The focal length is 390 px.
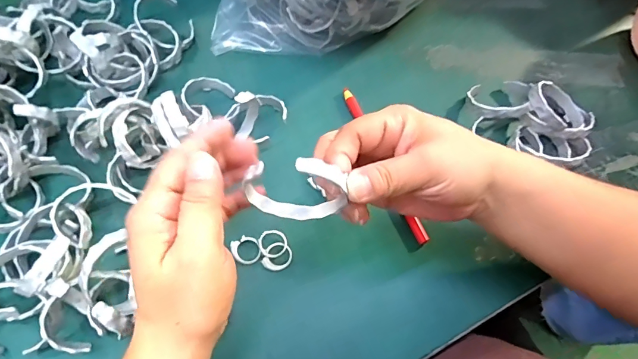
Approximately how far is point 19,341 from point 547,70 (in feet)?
1.72

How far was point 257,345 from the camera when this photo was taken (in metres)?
0.28

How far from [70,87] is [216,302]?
0.30 m

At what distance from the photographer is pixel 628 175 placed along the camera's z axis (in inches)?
14.61

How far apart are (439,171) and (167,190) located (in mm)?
149

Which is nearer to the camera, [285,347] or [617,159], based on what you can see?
[285,347]

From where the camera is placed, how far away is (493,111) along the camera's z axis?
14.16 inches

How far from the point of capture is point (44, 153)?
314 millimetres

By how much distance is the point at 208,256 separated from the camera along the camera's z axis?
0.596ft

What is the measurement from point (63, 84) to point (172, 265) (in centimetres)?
29.0

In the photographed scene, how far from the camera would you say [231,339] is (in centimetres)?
27.4

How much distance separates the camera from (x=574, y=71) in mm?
428

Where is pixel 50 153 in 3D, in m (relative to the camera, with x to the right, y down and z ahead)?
(-0.233, -0.022, 0.322)

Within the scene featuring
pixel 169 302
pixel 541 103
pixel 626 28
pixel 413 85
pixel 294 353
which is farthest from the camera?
pixel 626 28

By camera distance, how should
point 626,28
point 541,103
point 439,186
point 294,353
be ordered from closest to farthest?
point 439,186, point 294,353, point 541,103, point 626,28

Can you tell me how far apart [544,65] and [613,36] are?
10.7 cm

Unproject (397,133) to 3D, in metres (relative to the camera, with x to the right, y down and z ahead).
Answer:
(0.047, -0.028, 0.238)

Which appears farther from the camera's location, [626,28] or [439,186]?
[626,28]

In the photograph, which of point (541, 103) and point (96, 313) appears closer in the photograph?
point (96, 313)

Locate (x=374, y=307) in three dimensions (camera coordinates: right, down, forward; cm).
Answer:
(4.2, 10.0, 30.0)

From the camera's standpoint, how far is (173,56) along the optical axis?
374 millimetres

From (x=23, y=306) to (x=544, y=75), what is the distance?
0.51 metres

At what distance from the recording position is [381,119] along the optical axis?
0.23 m
